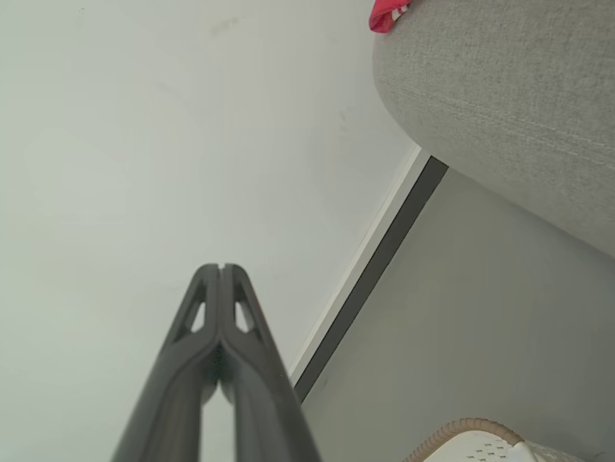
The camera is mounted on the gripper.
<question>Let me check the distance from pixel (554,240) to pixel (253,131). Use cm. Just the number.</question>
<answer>41.8</answer>
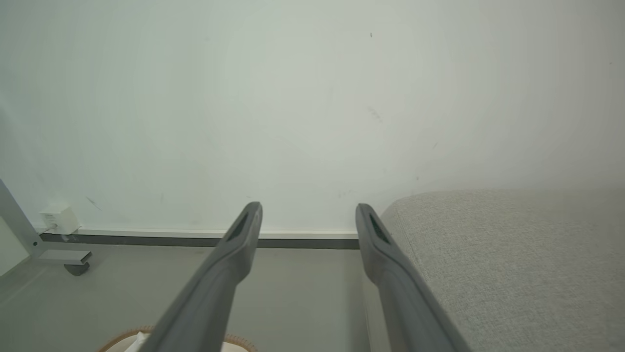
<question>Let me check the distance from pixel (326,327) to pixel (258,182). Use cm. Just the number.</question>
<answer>41.7</answer>
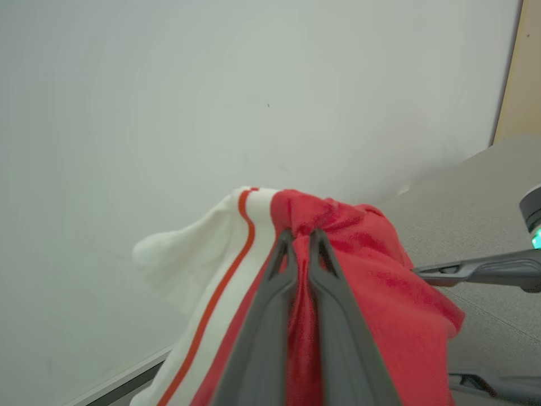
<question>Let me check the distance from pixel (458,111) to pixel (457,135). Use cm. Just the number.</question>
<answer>10.9</answer>
